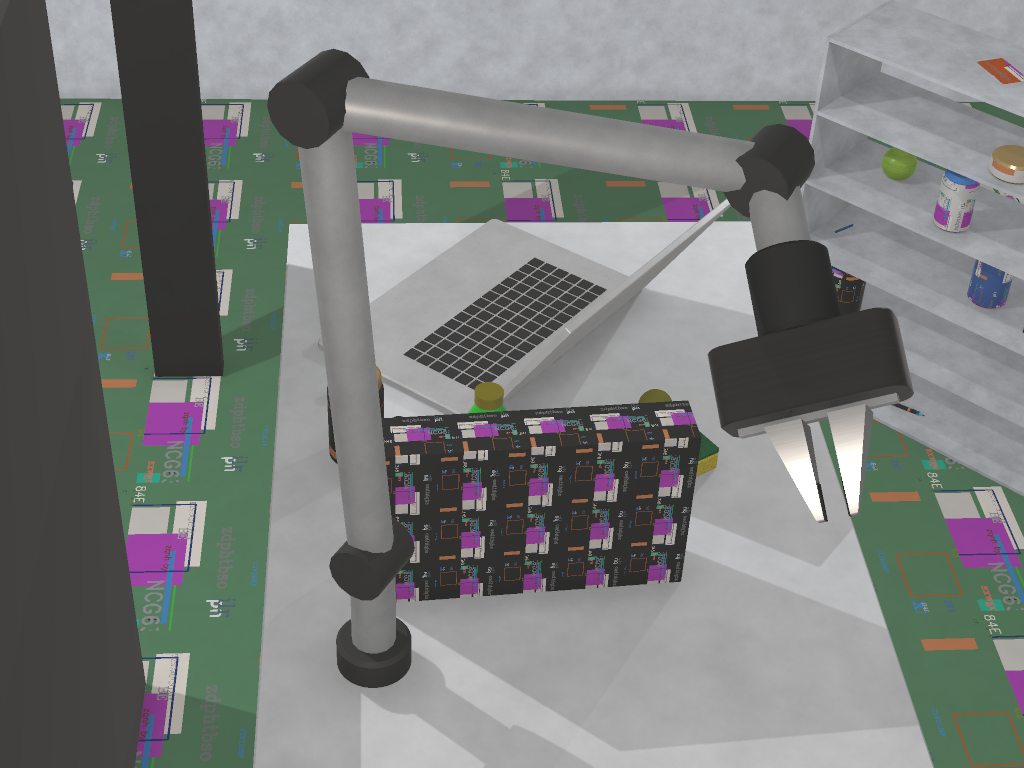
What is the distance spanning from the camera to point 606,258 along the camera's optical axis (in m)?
2.143

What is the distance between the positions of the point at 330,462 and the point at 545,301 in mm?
382

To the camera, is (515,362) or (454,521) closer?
(454,521)

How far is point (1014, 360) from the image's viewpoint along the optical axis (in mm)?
3255

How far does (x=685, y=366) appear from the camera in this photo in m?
1.970

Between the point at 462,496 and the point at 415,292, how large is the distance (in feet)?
1.735

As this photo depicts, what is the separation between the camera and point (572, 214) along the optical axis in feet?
12.802

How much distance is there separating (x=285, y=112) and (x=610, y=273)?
930 mm

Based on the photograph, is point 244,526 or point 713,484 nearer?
point 713,484

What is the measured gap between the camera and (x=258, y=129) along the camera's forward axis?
163.64 inches

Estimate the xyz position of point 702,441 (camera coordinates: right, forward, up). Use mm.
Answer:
(209, 1816, -63)

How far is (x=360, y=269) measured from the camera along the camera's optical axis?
130.6 cm

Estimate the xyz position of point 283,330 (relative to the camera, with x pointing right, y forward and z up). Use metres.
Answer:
(-0.275, 1.996, 0.064)

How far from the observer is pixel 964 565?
9.912 ft

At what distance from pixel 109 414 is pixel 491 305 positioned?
1.462 m

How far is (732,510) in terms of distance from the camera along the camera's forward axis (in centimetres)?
177.4
